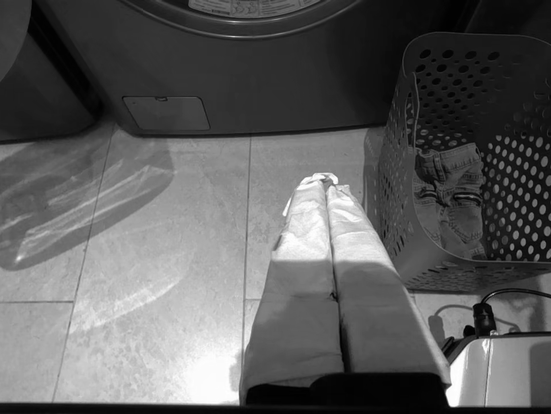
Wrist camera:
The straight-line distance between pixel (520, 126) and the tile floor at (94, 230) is 85.3 cm.
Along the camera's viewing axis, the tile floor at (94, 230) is 78.7 cm out.
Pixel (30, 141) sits 88.1 cm from the camera.
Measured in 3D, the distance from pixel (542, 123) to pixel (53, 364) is 94.9 cm.
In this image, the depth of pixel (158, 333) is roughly 69.5 cm.
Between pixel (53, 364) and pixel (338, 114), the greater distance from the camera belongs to pixel (338, 114).
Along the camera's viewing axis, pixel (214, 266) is 74.7 cm out.
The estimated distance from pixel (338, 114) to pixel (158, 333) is 57.8 cm.
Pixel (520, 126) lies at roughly 64.7 cm from the camera.
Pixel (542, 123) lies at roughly 59.4 cm from the camera.
